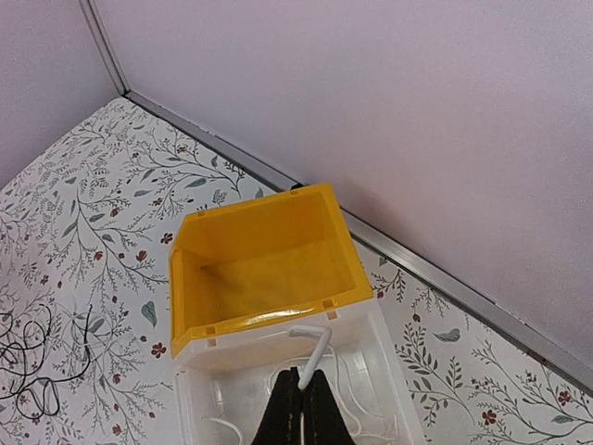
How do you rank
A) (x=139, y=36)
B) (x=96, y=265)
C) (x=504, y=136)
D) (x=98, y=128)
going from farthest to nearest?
(x=98, y=128), (x=139, y=36), (x=96, y=265), (x=504, y=136)

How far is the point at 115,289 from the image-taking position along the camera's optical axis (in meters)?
0.334

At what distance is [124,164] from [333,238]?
0.395m

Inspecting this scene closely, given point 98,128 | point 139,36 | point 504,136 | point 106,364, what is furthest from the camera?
point 98,128

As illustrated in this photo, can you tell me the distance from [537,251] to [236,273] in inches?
11.58

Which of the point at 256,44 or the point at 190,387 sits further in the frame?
the point at 256,44

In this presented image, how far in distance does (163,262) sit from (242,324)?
0.592ft

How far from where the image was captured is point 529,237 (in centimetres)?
21.3

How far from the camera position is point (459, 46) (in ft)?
0.538

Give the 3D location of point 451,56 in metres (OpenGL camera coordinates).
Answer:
(0.102, 0.109, -0.173)

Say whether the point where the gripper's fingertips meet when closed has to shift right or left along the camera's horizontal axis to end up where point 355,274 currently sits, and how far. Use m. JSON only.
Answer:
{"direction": "right", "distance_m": 0.042}

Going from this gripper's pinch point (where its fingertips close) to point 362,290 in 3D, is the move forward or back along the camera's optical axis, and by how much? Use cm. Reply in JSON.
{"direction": "forward", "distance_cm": 13.3}

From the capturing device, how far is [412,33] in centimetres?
18.1

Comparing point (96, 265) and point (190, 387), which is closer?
point (190, 387)

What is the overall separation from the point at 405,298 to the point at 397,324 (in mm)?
29

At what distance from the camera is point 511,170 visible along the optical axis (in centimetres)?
19.3

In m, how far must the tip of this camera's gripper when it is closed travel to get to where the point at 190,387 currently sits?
0.177

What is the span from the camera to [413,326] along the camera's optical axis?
278 millimetres

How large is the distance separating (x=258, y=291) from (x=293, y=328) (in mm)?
107

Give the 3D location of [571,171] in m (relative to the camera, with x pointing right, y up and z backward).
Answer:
(0.184, 0.033, -0.155)

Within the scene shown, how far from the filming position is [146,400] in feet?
0.831

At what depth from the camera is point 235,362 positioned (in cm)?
24.3

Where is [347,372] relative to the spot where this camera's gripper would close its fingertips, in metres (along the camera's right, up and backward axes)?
(0.043, -0.082, -0.163)

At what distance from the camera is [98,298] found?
1.073ft

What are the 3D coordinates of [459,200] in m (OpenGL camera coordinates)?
(0.140, 0.017, -0.250)

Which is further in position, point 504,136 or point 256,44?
point 256,44

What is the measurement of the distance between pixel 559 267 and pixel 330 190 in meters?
0.221
